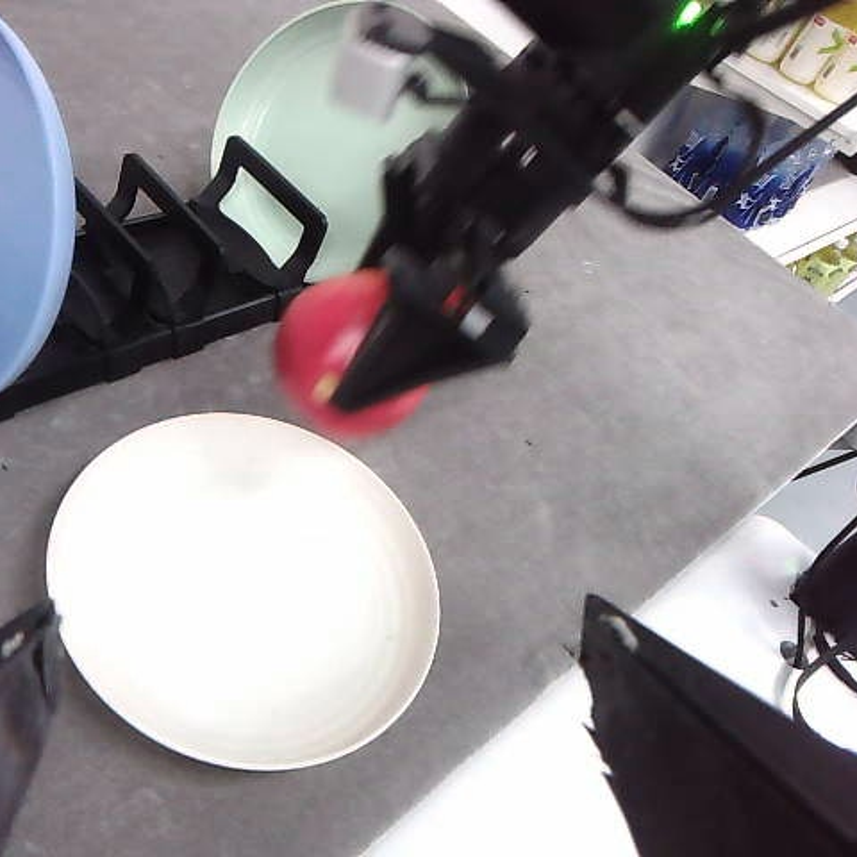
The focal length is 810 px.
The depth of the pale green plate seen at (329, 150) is 61 cm.
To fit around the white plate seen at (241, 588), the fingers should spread 20 cm.
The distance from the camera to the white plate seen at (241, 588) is 43 cm.
